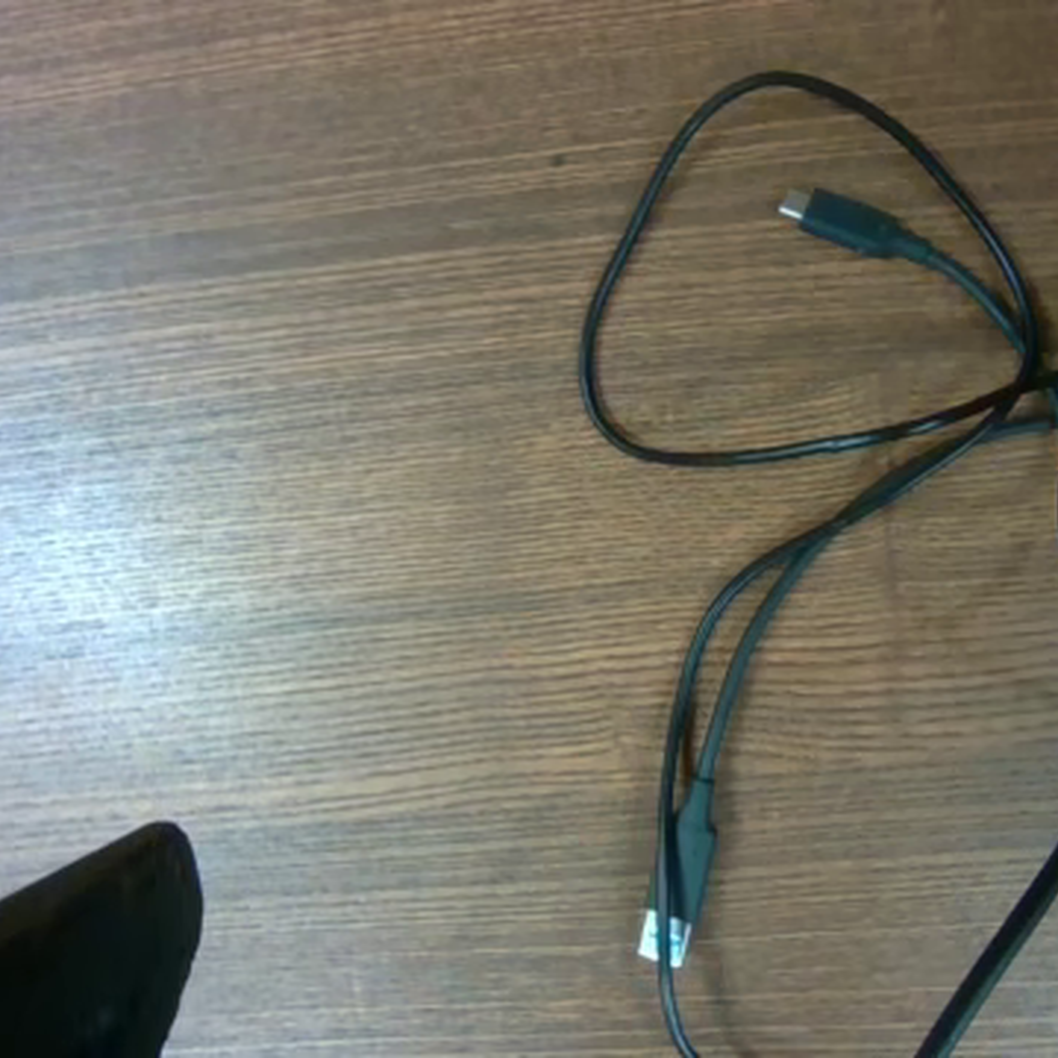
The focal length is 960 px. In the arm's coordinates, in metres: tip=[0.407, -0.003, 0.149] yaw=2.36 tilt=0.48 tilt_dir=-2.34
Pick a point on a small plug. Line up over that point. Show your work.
Small plug: at (833, 218)
Where the gripper would land: (670, 690)
Gap right in the picture ~ 0.042 m
Gap up in the picture ~ 0.125 m
Picture right, in the arm's axes = (cos(yaw), sin(yaw)) = (cos(2.36), sin(2.36)) = (-0.710, 0.704)
Picture up, in the arm's axes = (-sin(yaw), cos(yaw)) = (-0.704, -0.710)
Move = gap right * picture right + gap up * picture up = 0.042 * (-0.710, 0.704) + 0.125 * (-0.704, -0.710) = (-0.118, -0.059) m
New position = tip + move = (0.407, -0.003) + (-0.118, -0.059) = (0.289, -0.062) m
Length of the move = sqrt((-0.118)**2 + (-0.059)**2) = 0.132 m
Lined up already (within 0.02 m)? 0.132 >= 0.02, so no
